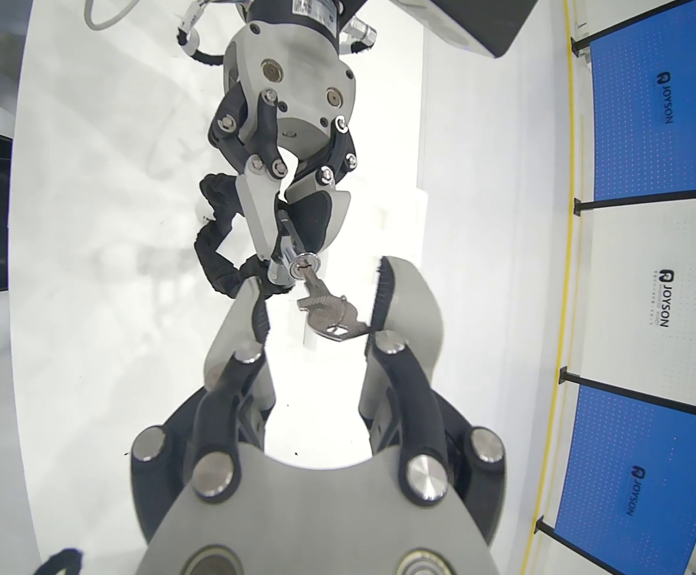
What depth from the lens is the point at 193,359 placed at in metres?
0.38

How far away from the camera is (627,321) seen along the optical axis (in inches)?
95.75

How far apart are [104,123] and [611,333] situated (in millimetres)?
3533

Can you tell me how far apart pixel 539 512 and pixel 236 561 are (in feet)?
12.49

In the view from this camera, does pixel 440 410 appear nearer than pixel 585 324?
Yes

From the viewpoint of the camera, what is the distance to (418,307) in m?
0.10

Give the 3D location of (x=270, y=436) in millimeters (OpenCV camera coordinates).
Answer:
(-129, 244, 457)

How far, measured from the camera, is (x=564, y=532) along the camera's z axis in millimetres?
2459

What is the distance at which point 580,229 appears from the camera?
259.7 cm

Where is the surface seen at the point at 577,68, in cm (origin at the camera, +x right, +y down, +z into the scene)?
(211.7, -200.4, 241.0)

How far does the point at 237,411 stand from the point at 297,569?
0.03 m

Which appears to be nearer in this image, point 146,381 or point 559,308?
point 146,381

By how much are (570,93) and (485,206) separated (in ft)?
5.85

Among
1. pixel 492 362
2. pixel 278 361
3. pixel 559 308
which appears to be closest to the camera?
pixel 278 361

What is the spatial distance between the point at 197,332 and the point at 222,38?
1.354 feet

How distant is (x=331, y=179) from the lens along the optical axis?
16.4 centimetres

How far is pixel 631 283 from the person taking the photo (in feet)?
7.89

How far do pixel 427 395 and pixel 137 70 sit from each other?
471mm

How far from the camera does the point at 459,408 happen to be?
5.773 feet

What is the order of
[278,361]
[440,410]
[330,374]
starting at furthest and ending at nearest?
1. [330,374]
2. [278,361]
3. [440,410]

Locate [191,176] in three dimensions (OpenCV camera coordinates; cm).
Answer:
(-21.1, -14.9, 35.7)

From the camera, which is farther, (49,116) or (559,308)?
(559,308)

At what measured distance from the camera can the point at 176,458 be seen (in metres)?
0.06
